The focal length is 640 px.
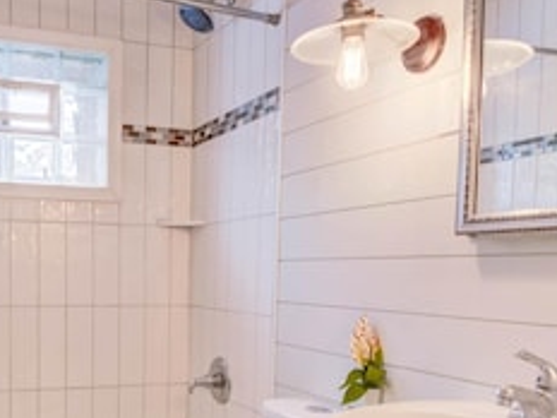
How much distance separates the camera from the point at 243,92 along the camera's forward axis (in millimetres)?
2489

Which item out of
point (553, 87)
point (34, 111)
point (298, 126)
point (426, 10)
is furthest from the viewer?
point (34, 111)

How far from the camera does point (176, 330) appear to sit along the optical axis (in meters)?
2.74

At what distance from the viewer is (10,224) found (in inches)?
94.6

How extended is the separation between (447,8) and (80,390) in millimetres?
1845

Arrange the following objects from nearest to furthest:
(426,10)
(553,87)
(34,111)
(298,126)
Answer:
(553,87) → (426,10) → (298,126) → (34,111)

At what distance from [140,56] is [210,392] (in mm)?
1428

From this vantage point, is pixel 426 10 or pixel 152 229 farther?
pixel 152 229

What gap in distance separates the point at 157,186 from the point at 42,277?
0.64 metres

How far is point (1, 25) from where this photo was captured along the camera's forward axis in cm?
246

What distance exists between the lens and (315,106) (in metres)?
2.06

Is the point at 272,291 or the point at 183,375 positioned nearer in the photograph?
the point at 272,291

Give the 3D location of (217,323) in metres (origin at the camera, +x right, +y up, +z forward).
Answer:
(-0.25, -0.46, 2.54)

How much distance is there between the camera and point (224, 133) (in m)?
2.59

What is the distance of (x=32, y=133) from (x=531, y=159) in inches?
72.9

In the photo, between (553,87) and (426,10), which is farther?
(426,10)

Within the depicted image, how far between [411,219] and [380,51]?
17.0 inches

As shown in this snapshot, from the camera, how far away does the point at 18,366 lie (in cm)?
237

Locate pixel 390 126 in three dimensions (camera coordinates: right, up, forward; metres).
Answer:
(0.25, 0.19, 1.80)

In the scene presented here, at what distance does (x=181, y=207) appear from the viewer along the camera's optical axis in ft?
9.24

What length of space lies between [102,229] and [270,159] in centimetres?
80

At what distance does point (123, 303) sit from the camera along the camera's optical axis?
2625 mm

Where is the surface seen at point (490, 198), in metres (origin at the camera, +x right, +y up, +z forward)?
(0.42, 0.01, 1.51)
